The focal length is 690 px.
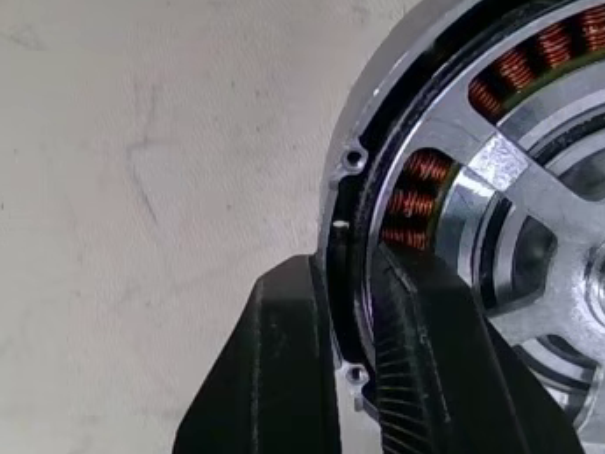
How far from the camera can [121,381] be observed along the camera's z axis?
15.6cm

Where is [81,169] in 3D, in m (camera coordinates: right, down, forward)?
(-0.049, -0.013, 0.151)

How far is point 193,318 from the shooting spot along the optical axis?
151mm

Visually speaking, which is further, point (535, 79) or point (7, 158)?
point (7, 158)

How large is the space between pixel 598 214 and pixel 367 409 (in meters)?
0.045

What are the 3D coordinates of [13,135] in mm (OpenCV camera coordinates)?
(-65, -20, 153)

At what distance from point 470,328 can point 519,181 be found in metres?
0.029

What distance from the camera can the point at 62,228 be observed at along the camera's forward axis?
153mm

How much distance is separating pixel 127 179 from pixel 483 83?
84 mm

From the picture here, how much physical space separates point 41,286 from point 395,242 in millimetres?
92

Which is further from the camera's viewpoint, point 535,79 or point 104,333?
point 104,333

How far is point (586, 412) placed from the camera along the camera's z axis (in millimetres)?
102

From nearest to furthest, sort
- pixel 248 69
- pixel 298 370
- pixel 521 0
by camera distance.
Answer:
pixel 298 370
pixel 521 0
pixel 248 69

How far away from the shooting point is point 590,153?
0.312 ft

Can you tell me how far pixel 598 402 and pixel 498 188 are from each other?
0.035 metres

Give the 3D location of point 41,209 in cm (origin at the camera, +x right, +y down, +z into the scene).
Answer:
(-5.9, -0.4, 15.4)

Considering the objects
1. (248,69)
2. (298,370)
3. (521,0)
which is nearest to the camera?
(298,370)

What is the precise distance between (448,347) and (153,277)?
9.4 centimetres

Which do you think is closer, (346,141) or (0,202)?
(346,141)

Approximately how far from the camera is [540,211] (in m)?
0.094

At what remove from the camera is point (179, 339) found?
0.499ft

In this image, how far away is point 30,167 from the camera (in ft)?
0.502

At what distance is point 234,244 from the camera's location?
147 millimetres
